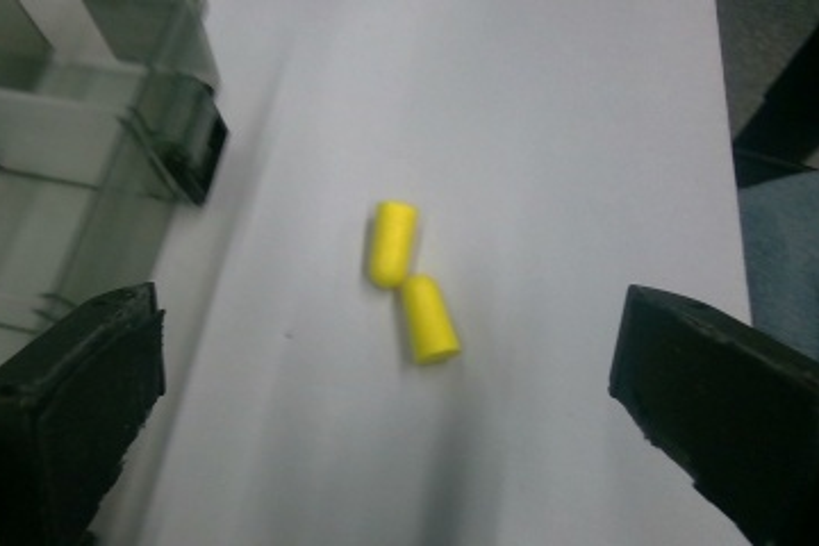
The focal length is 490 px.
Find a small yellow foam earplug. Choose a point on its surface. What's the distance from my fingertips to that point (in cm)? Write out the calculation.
Where the fingertips would meet: at (388, 301), depth ≈ 11.2 cm
Small yellow foam earplug: at (435, 344), depth ≈ 12.4 cm
Ahead = object depth - fingertip depth = 12.4 - 11.2 = 1.2 cm
Right of the fingertips ≈ 1.3 cm
Down from the fingertips ≈ 1.2 cm
Distance = √(ahead² + right² + down²) = √(1.2² + 1.3² + 1.2²) = 2.1 cm
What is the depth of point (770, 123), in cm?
36.4
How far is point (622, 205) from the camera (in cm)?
15.3
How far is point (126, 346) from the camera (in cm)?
7.5
